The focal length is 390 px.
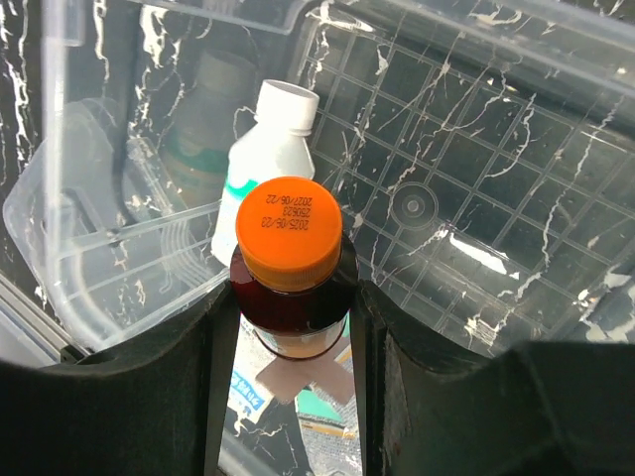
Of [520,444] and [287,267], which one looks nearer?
[520,444]

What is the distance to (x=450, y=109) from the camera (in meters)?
0.183

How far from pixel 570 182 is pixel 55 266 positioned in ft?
0.732

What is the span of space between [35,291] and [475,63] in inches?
20.56

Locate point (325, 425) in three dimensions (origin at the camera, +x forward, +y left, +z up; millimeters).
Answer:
(275, -5, -130)

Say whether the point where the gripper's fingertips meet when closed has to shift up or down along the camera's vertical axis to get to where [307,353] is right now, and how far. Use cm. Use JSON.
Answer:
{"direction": "down", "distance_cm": 2.6}

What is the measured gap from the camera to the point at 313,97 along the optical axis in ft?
0.616

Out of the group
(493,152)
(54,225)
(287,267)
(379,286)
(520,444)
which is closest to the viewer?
(520,444)

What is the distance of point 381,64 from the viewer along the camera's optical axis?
192 millimetres

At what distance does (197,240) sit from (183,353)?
221 millimetres

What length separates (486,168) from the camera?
0.183 metres

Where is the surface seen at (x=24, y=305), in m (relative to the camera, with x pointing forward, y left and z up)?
(0.493, 0.375, -0.082)

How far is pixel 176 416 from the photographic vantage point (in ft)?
0.243

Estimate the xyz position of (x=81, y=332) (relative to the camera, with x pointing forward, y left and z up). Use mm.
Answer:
(172, 105, -41)

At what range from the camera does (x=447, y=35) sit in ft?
0.571

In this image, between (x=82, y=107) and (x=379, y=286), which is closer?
(x=379, y=286)

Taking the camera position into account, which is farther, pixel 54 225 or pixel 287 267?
pixel 54 225

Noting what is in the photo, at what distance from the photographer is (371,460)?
0.350ft

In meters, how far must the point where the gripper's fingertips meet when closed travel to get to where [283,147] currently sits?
0.077

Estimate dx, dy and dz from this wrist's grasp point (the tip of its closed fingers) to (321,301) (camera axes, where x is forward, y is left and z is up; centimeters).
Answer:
(-2.8, -0.9, -0.2)

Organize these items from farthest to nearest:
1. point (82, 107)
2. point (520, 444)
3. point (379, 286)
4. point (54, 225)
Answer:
point (82, 107), point (379, 286), point (54, 225), point (520, 444)

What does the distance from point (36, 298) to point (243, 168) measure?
0.424 metres

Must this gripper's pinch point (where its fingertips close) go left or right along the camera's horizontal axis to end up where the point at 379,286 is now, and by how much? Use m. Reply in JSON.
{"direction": "right", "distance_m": 0.044}

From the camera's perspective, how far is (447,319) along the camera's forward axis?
0.707 feet

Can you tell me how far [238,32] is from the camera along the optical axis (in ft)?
0.736

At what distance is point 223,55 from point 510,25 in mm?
157
